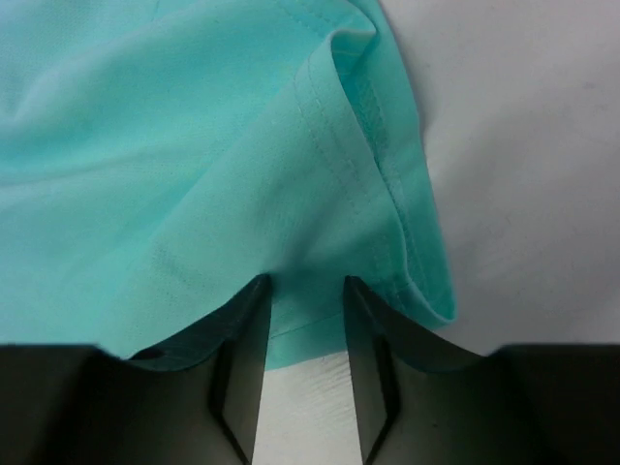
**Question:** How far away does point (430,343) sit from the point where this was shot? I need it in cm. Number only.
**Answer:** 8.0

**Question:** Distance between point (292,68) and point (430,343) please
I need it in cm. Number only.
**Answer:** 11.2

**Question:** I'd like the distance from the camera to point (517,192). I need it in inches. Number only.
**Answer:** 5.0

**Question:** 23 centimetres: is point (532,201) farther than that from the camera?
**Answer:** no

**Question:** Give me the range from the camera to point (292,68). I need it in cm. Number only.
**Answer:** 14.4

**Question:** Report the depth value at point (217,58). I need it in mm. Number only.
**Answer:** 149

